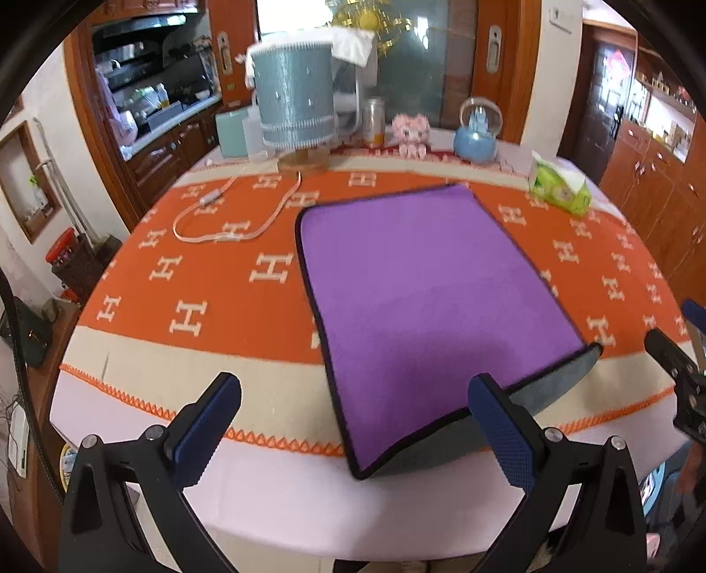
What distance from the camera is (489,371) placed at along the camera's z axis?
22.5 centimetres

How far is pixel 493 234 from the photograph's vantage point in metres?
0.34

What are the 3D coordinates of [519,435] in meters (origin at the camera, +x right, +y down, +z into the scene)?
(0.053, 0.043, 0.066)

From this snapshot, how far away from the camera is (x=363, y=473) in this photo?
0.536 ft

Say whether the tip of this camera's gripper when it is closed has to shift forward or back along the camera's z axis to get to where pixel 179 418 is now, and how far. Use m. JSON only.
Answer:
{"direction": "back", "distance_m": 0.058}

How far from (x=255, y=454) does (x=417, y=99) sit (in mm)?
904

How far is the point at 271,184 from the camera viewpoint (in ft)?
1.46

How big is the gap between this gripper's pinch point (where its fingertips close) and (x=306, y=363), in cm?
12.1

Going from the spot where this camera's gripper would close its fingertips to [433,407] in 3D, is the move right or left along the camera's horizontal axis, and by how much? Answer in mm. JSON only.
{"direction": "right", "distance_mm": 69}

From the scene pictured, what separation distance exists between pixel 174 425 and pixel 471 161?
2.123 feet

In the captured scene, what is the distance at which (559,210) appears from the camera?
0.41m

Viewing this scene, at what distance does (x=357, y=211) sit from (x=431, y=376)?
243 millimetres

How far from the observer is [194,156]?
55.80 inches

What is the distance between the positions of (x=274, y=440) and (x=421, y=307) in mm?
188

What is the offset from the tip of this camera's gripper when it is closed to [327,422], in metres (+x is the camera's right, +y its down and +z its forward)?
(-0.019, 0.068, 0.079)

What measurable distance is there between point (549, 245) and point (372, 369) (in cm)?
34.6

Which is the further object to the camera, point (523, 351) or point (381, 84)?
point (381, 84)

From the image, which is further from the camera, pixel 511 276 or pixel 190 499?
pixel 511 276

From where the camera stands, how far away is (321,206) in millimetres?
371

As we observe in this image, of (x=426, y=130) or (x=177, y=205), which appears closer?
(x=177, y=205)

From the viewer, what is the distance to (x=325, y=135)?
394mm

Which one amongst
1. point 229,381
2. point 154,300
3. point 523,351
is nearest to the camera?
point 229,381

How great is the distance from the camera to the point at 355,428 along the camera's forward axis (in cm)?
20.2

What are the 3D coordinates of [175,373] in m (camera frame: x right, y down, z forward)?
(-0.183, 0.077, 0.232)

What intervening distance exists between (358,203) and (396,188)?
8.8 centimetres

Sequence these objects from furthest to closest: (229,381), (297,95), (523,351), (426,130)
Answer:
(426,130) > (297,95) > (523,351) > (229,381)

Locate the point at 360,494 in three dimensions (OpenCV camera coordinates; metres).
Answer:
(0.007, 0.152, 0.172)
